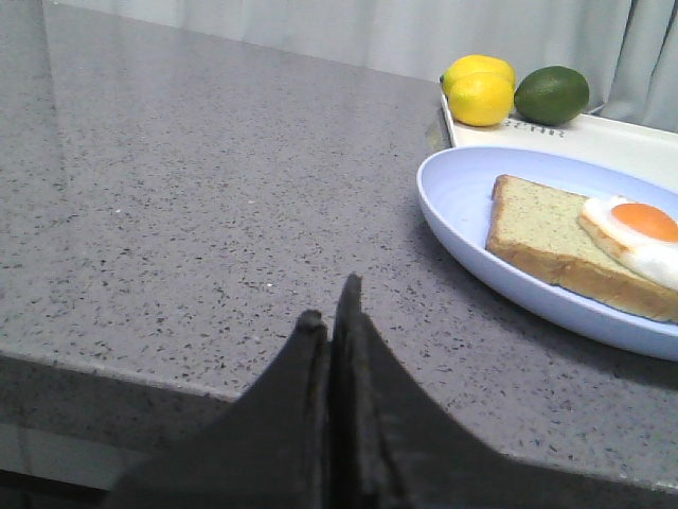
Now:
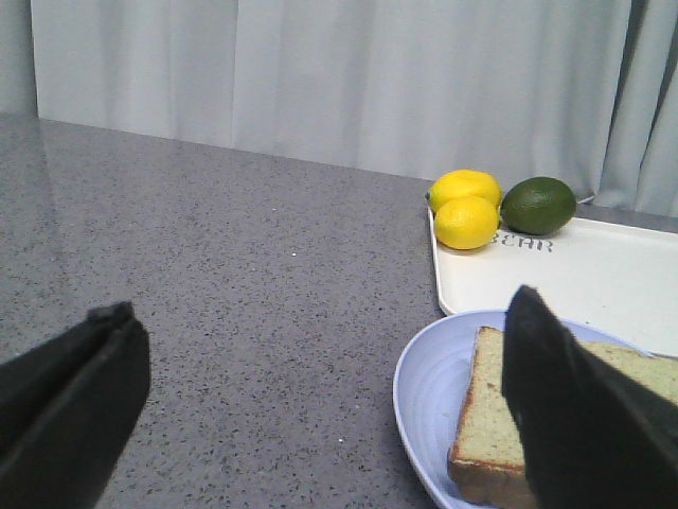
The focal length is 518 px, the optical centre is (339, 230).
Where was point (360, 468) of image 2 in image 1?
[382, 247]
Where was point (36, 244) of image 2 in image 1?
[45, 77]
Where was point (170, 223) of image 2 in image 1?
[180, 80]
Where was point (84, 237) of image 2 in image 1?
[93, 79]
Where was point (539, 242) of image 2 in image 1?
[551, 130]
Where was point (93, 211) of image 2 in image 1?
[102, 64]
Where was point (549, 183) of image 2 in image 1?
[564, 72]
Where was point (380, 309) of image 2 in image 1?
[396, 155]
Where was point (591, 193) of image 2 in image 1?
[601, 102]
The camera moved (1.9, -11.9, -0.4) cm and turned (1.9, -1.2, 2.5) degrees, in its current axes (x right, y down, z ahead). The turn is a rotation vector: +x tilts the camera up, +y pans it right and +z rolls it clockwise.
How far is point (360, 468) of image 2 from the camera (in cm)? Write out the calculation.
In image 1: (382, 247)
Lens distortion: small
Corrected for the turn = (382, 247) rotated by (-1.9, 1.2, -2.5) degrees = (394, 262)
Shift in y = 262 − 468 = -206 px
Pixels from centre = 262 − 230 = 32 px
Depth = (focal length × move down − pixels from centre × move ahead) ÷ shift = (518 × (-11.9) − 32 × (-0.4)) ÷ (-206) = (-6164.2 − (-12.8)) ÷ (-206) = -6151.4 ÷ (-206) = 29.9 cm
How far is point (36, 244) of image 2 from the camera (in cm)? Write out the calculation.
In image 1: (45, 77)
Lens distortion: small
Corrected for the turn = (45, 77) rotated by (-1.9, 1.2, -2.5) degrees = (56, 110)
Shift in y = 110 − 244 = -134 px
Pixels from centre = 110 − 230 = -120 px
Depth = (focal length × move down − pixels from centre × move ahead) ÷ shift = (518 × (-11.9) − (-120) × (-0.4)) ÷ (-134) = (-6164.2 − 48) ÷ (-134) = -6212.2 ÷ (-134) = 46.4 cm
